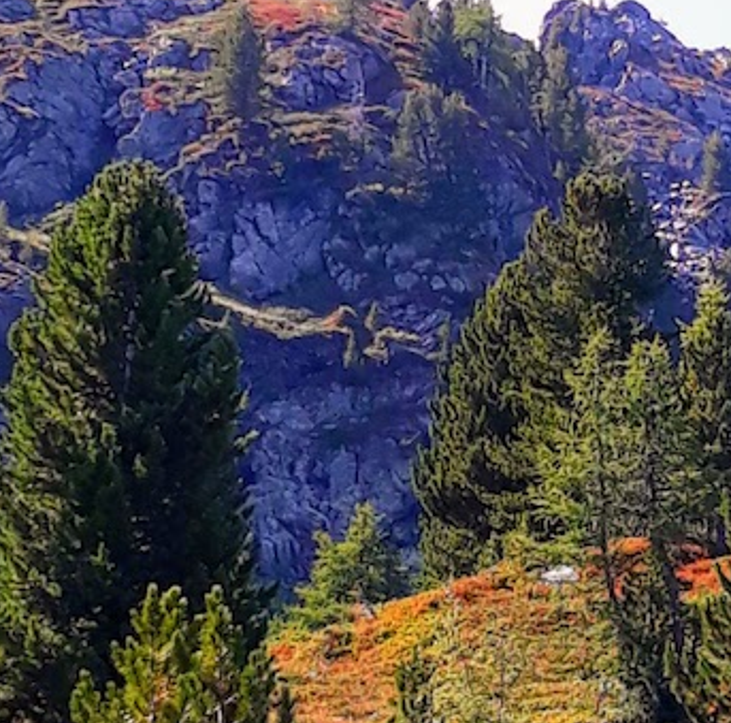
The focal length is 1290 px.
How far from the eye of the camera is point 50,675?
23.9m

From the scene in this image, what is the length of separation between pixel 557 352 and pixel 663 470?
11.9 m

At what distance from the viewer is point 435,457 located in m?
50.1

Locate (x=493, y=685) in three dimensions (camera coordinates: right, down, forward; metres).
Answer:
(3.25, 8.25, 32.20)

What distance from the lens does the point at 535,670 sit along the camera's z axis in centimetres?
3363

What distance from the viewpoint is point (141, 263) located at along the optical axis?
27.9 m

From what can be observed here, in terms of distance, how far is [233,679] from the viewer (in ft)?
40.7

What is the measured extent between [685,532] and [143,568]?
625 inches

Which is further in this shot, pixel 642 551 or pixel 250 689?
pixel 642 551

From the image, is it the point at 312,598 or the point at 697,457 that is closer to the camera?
the point at 697,457

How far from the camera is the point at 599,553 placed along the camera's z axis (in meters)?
32.6

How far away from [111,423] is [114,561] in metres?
2.95

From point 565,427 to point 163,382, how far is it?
1494 cm

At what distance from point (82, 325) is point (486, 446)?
21.5 m

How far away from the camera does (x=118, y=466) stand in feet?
84.4

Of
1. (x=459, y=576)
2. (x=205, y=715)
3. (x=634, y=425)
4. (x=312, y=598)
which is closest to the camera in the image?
(x=205, y=715)

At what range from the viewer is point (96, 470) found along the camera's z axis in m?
25.0

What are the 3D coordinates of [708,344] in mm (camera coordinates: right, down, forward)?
(11245, -563, 42177)

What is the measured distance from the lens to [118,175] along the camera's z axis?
28.7 metres

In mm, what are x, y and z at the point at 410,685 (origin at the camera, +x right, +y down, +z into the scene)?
(703, 5166, 20227)

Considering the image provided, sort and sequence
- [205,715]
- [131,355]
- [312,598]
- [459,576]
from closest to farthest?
[205,715] → [131,355] → [459,576] → [312,598]

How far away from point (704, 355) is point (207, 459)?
20.8 meters

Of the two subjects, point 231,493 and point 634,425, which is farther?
point 634,425
